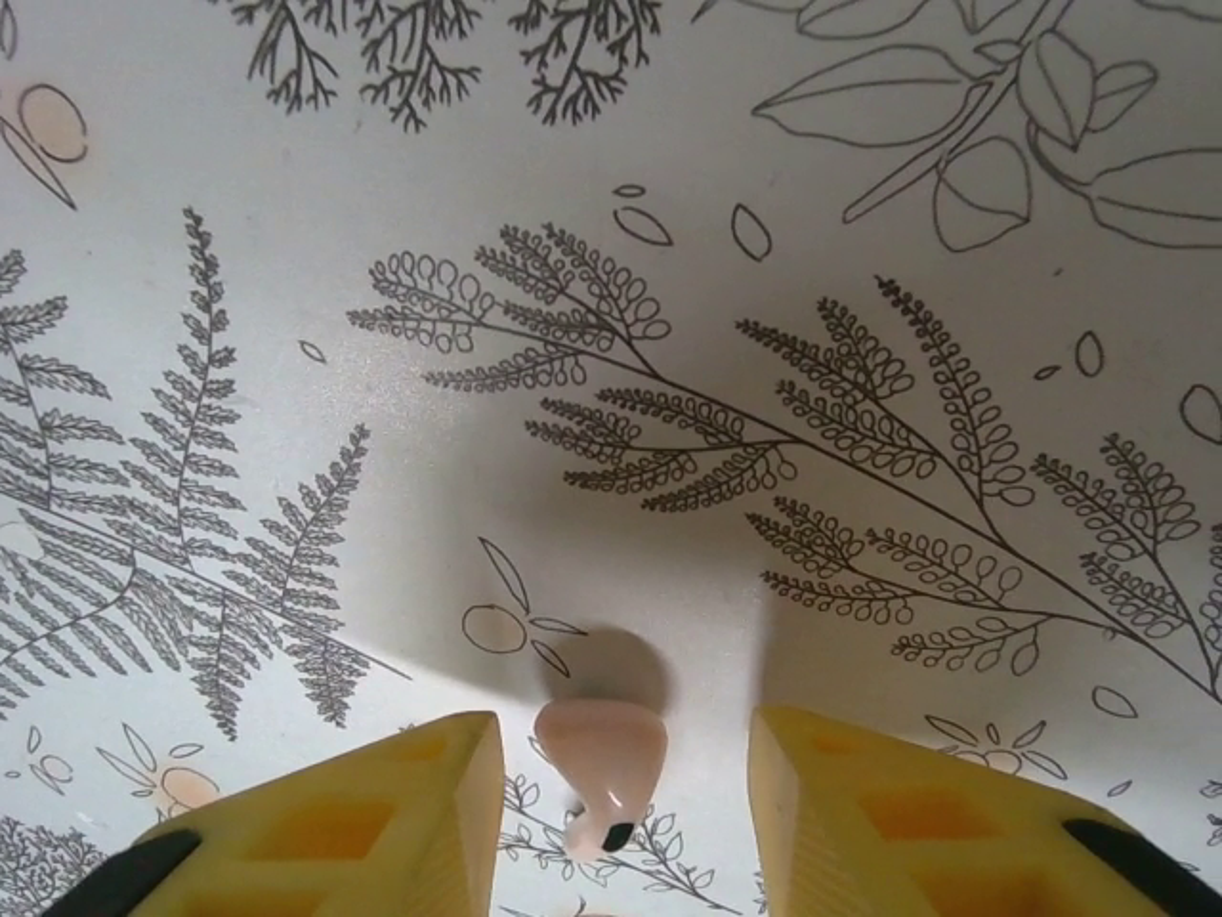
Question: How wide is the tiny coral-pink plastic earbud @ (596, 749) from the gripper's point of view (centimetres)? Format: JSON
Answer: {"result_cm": 1.3}

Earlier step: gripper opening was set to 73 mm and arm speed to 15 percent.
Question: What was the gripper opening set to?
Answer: The gripper opening was set to 73 mm.

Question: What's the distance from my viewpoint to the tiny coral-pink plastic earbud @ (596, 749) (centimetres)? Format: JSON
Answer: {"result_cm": 9.0}

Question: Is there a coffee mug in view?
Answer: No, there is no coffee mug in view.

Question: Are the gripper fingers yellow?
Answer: Yes, the gripper fingers are mostly yellow.

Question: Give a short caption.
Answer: A small pink object with a black patch sits between two yellow gripper fingers on a surface printed with leafy sprigs.

